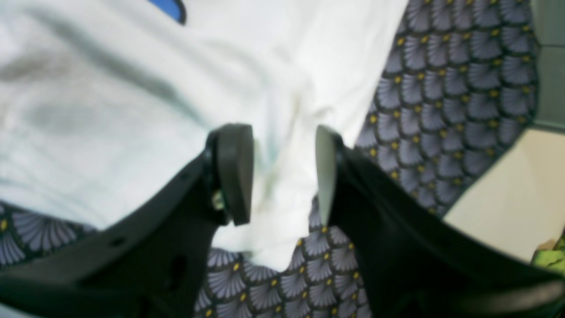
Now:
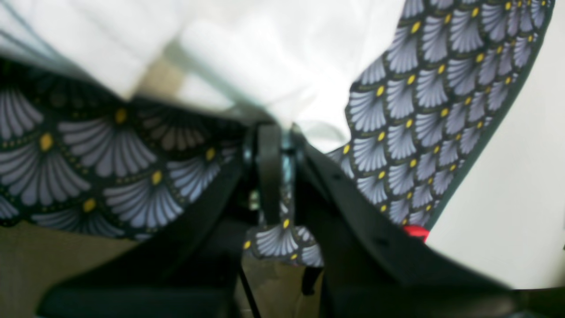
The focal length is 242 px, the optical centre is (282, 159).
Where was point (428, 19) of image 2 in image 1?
[289, 303]
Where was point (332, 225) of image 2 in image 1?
on the gripper
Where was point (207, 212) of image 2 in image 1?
on the gripper
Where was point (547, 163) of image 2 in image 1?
out of view
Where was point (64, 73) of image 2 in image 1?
out of view
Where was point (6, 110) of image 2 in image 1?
out of view
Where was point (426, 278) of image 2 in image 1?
on the gripper
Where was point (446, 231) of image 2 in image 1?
out of view
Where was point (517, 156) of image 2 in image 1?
out of view
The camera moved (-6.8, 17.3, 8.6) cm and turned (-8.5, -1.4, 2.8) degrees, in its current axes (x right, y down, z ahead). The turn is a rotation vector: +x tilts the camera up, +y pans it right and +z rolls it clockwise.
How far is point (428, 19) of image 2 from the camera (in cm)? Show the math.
In image 1: (289, 303)
Lens distortion: small
Without the rotation = (289, 303) rotated by (8.5, 1.4, -2.8) degrees = (300, 258)
Disparity in y = 258 - 19 = 239 px
Pixels from centre = 258 - 159 = 99 px
Depth = (focal length * move down - pixels from centre * move ahead) / disparity = (242 * 17.3 - 99 * 8.6) / 239 = (4186.6 - 851.4) / 239 = 3335.2 / 239 = 14.0 cm
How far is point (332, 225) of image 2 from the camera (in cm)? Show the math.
In image 1: it moves with the camera, so can't triangulate
Estimated depth: about 7.2 cm
